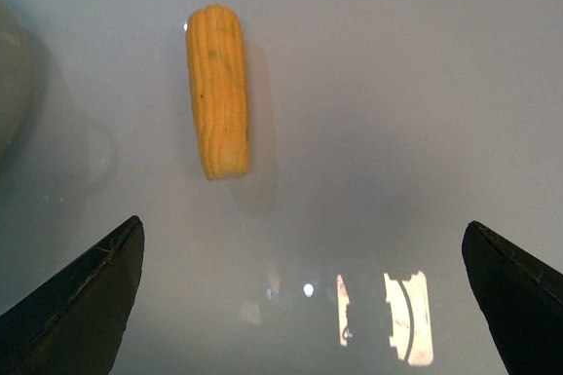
Can you estimate how wide the corn at (219, 93) actually is? Reply in plain English. Roughly 0.047 m.
How much does the corn at (219, 93) measure along its longest side? Reply in plain English. It's 0.147 m long.
distance from camera to the corn at (219, 93)? Reply in plain English. Looks like 0.313 m.
